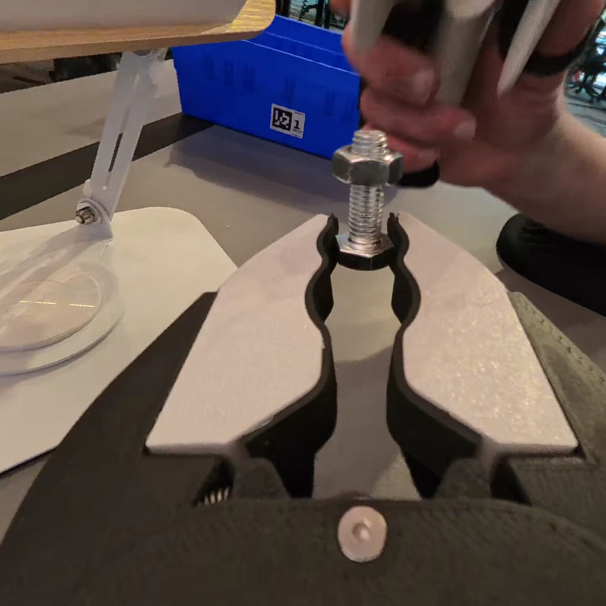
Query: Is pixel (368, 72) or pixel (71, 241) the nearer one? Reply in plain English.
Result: The closer one is pixel (368, 72).
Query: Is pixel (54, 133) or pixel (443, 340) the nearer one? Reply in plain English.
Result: The closer one is pixel (443, 340).
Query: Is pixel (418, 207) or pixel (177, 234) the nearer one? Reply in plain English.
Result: The closer one is pixel (177, 234).
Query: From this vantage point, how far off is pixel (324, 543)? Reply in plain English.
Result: It's roughly 5.2 cm from the lens.
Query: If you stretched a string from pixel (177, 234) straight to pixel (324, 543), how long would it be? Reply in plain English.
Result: 29.2 cm
